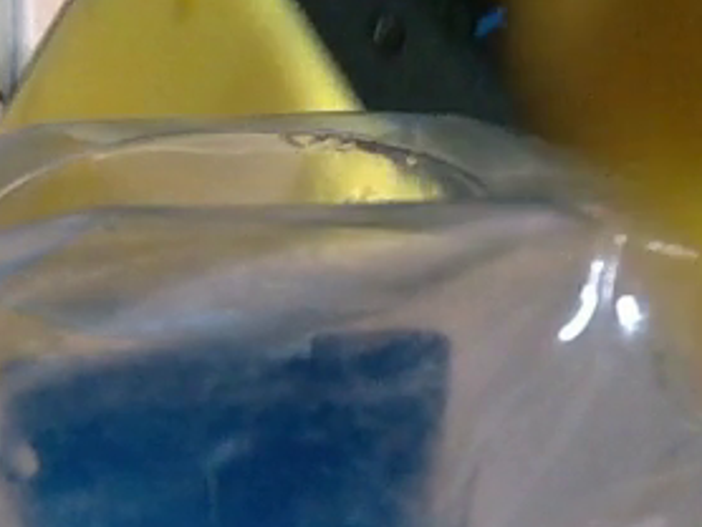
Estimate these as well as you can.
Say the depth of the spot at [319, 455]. 60 mm
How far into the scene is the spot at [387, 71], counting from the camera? 130 mm
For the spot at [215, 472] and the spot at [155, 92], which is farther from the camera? the spot at [155, 92]
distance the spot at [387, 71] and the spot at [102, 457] 82 mm
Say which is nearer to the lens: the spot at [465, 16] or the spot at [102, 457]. the spot at [102, 457]
